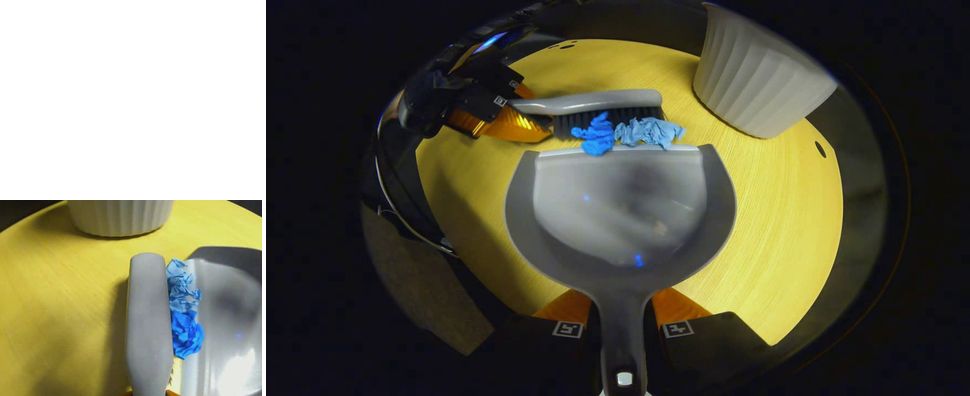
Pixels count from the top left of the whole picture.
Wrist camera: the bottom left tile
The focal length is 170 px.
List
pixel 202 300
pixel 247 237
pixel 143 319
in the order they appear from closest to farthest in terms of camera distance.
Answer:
pixel 143 319, pixel 202 300, pixel 247 237

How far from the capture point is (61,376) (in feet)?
0.456

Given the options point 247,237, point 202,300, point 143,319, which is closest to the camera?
point 143,319

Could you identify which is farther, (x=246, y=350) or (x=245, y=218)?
(x=245, y=218)

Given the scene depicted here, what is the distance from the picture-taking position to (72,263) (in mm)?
216

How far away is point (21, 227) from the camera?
28.8cm

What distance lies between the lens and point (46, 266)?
0.215 meters

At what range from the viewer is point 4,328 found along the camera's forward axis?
16.4cm

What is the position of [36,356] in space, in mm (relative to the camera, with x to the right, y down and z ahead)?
(-101, 65, 149)

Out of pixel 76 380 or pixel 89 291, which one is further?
pixel 89 291

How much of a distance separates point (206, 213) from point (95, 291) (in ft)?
0.993

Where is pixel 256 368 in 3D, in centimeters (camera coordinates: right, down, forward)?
(13.7, 8.4, 13.3)

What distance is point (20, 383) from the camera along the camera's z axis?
0.430ft

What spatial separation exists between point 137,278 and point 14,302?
0.165m

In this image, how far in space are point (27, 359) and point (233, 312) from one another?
238 mm

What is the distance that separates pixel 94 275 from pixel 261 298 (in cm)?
21.3

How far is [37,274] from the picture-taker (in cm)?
20.7

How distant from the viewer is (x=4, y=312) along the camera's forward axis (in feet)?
0.579

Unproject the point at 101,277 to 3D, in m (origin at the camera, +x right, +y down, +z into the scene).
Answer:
(-0.035, -0.028, 0.200)

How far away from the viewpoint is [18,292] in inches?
7.54

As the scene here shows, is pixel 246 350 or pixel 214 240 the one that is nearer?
pixel 246 350

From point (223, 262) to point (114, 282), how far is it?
0.146 m

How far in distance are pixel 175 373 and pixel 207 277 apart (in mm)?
134
